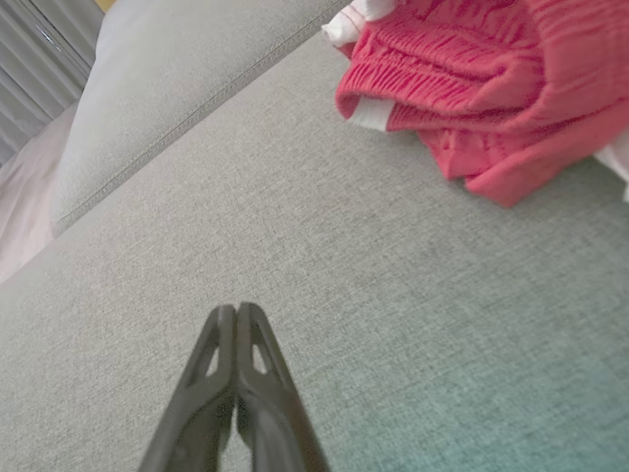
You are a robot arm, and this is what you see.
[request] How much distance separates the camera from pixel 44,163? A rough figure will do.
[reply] 246 centimetres
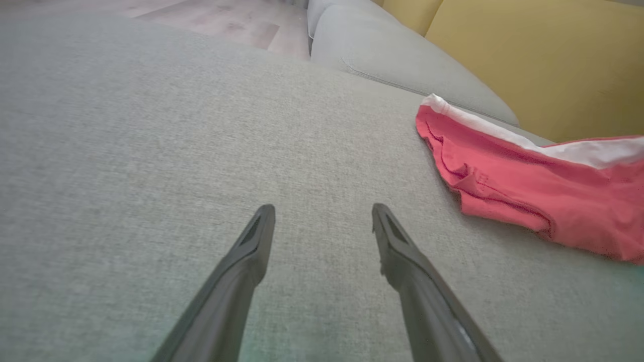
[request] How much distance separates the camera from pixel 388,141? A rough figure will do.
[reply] 22 centimetres
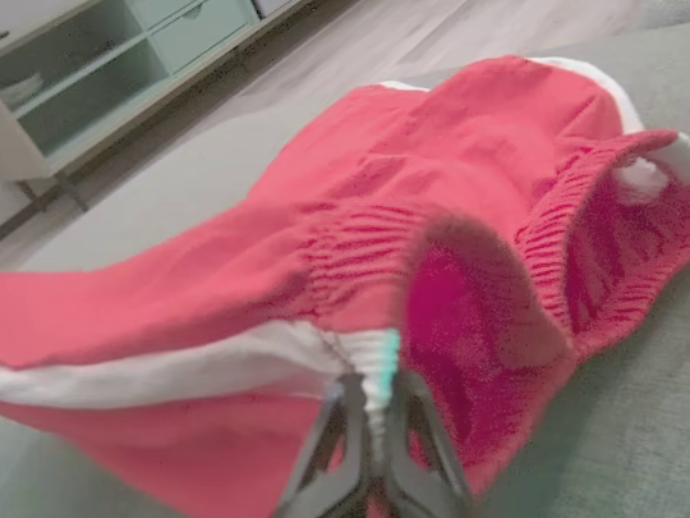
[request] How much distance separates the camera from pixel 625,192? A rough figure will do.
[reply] 20 centimetres
